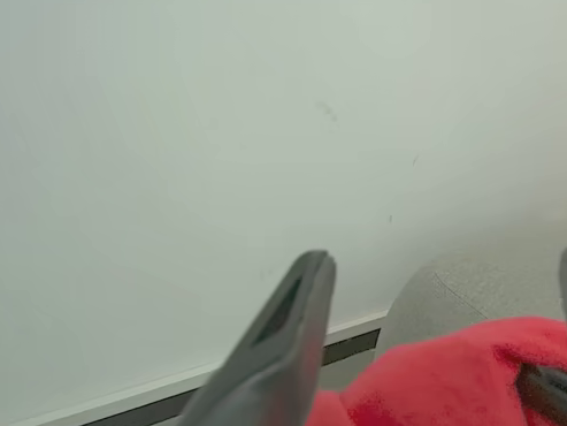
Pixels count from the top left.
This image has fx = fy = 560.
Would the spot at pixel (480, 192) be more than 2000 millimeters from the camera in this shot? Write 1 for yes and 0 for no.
0

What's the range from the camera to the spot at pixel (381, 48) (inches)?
It's roughly 29.0 inches from the lens.

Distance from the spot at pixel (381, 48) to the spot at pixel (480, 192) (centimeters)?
About 33.8 centimeters, straight-line.

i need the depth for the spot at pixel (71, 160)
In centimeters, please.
Its depth is about 64.2 centimeters.

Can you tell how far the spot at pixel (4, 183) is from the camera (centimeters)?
Maybe 62.5 centimeters.

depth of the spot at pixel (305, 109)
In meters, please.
It's about 0.728 meters away.

